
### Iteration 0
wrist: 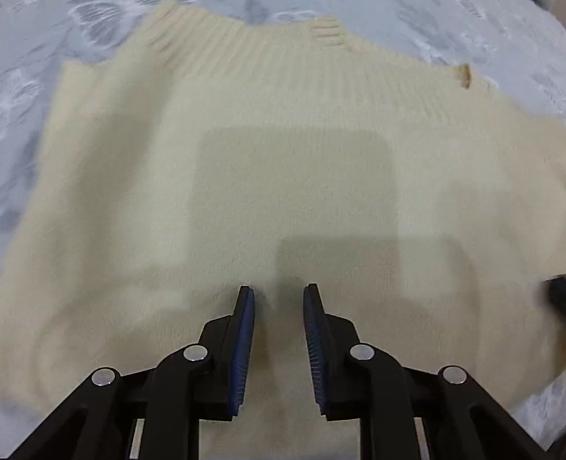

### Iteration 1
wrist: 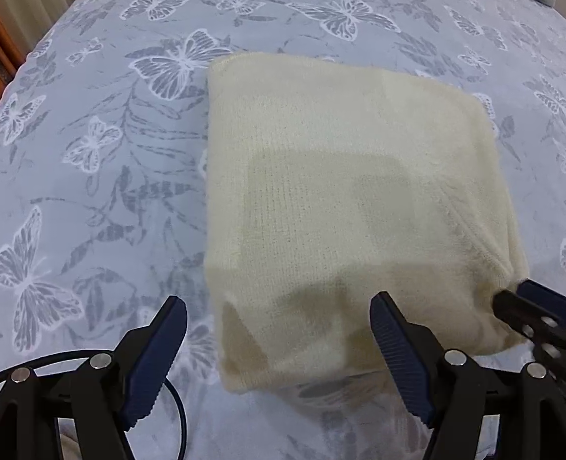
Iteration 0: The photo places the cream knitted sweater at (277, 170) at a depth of 159 mm.
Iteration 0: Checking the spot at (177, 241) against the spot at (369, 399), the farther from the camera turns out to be the spot at (177, 241).
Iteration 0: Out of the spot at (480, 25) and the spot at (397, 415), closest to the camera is the spot at (397, 415).
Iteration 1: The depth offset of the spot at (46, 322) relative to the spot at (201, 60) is -117 mm.
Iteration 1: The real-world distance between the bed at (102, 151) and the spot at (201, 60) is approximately 157 mm.
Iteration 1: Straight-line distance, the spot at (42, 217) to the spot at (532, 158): 555 mm.
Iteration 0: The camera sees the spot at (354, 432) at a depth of 133 mm.
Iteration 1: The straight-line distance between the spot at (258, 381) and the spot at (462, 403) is 105 mm.
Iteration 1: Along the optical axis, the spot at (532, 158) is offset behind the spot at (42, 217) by 52 mm.
